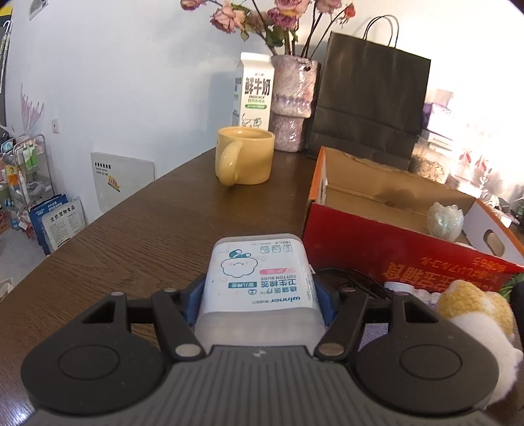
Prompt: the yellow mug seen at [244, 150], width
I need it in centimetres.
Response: Probably around 9.2 centimetres.

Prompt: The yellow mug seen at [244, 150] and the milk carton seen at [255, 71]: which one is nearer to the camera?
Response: The yellow mug is nearer the lens.

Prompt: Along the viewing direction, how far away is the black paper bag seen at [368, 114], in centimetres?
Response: About 49.1 centimetres.

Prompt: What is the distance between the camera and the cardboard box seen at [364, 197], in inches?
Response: 15.8 inches or so.

